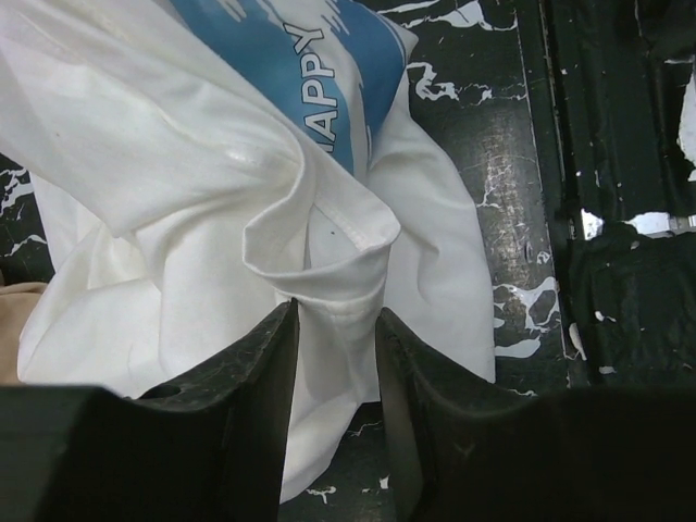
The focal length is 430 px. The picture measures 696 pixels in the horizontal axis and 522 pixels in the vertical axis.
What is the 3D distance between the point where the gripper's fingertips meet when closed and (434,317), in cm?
7.6

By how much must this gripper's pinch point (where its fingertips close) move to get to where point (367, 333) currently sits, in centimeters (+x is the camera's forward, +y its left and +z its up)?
(0.6, -1.2, -0.6)

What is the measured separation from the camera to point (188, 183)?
5.19 inches

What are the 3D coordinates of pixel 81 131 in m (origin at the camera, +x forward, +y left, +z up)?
(0.131, 0.081, 0.041)

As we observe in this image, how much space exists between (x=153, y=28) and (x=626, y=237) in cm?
22.0

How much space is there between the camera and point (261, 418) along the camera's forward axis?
0.277ft

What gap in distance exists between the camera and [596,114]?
21.4 centimetres

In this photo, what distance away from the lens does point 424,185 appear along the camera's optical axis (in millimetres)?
210

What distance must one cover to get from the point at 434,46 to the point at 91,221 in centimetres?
21.3

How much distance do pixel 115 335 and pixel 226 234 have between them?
0.081 meters

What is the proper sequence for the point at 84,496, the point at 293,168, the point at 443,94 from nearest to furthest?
the point at 84,496, the point at 293,168, the point at 443,94

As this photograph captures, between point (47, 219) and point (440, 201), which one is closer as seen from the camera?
point (440, 201)

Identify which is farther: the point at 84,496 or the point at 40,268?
the point at 40,268

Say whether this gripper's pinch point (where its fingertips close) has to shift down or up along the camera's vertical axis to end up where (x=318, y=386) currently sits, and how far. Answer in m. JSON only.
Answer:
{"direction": "down", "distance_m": 0.028}

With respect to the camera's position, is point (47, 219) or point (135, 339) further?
point (47, 219)

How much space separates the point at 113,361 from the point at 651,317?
9.85 inches

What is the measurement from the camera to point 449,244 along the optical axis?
209mm

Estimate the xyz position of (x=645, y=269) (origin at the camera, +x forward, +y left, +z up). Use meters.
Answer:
(0.206, -0.149, -0.003)

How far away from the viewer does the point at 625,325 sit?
20.7 cm

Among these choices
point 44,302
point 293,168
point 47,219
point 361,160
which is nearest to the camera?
point 293,168

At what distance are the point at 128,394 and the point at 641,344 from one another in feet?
0.788

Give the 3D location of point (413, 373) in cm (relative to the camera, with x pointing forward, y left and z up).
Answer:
(8.7, -1.5, -2.2)

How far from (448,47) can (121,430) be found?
24.4cm

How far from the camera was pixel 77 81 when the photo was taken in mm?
127

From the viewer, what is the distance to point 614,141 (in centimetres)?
21.2

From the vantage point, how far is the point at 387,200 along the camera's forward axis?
207mm

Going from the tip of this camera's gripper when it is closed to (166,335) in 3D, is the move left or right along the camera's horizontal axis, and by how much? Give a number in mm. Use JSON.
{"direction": "left", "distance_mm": 61}
